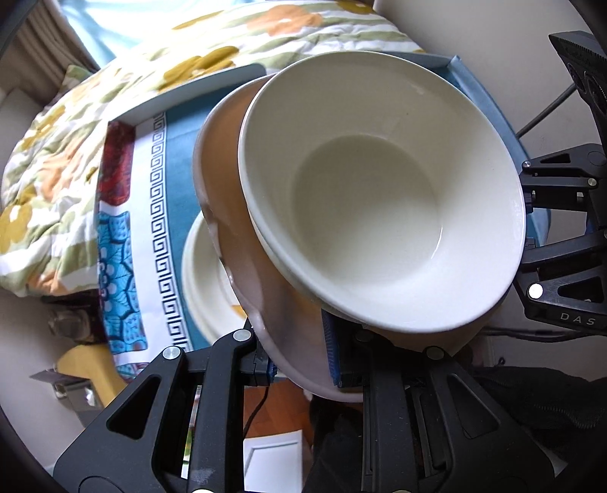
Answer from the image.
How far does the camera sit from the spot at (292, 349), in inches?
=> Approximately 3.2 inches.
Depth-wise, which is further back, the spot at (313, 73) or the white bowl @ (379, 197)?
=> The white bowl @ (379, 197).
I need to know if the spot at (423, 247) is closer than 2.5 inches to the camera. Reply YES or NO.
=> NO.
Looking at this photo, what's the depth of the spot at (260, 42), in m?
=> Approximately 0.666 metres.
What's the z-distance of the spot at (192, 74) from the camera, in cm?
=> Approximately 61.6 centimetres.
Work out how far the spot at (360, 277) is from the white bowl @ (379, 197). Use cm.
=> Approximately 4.4 centimetres.
